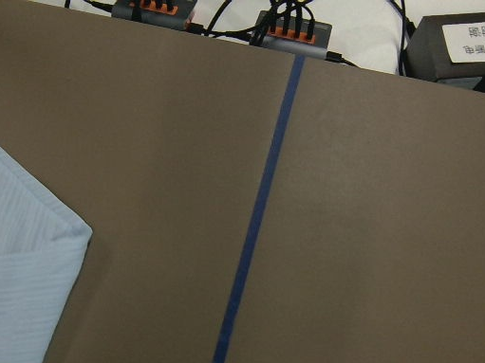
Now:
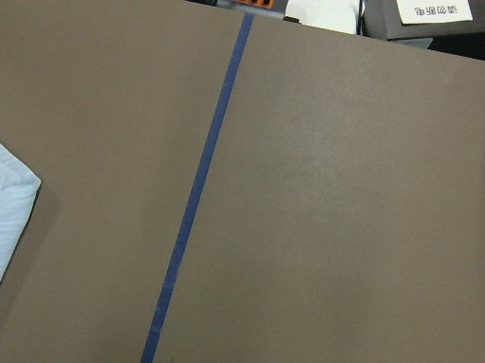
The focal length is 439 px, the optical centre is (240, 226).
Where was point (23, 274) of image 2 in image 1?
[75, 327]
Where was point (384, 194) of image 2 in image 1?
[444, 244]
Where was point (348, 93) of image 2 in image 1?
[403, 138]
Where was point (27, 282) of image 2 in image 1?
[79, 336]
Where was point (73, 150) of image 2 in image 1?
[124, 197]
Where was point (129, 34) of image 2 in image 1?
[177, 77]
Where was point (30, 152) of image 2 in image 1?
[80, 199]
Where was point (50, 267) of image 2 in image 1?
[103, 320]
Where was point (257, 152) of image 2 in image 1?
[312, 199]
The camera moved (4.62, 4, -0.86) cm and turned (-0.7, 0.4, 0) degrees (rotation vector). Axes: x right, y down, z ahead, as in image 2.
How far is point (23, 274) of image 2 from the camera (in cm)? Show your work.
Match in image 1: (75, 327)
Lens distortion: small
Without the rotation = (75, 327) rotated by (0.7, -0.4, 0) degrees = (72, 322)
Shift in x = 72 − 23 = 49 px
Pixels from centre = 72 − 240 = -168 px
Depth = (focal length × move right − pixels from centre × move ahead) / shift = (439 × 4.62 − (-168) × (-0.86)) / 49 = (2028.18 − 144.48) / 49 = 1883.7 / 49 = 38.4 cm
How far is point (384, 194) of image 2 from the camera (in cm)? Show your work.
Match in image 1: (444, 244)
Lens distortion: small
Without the rotation = (444, 244) rotated by (0.7, -0.4, 0) degrees = (440, 239)
Shift in x = 440 − 384 = 56 px
Pixels from centre = 440 − 240 = 200 px
Depth = (focal length × move right − pixels from centre × move ahead) / shift = (439 × 4.62 − 200 × (-0.86)) / 56 = (2028.18 − (-172)) / 56 = 2200.18 / 56 = 39.3 cm
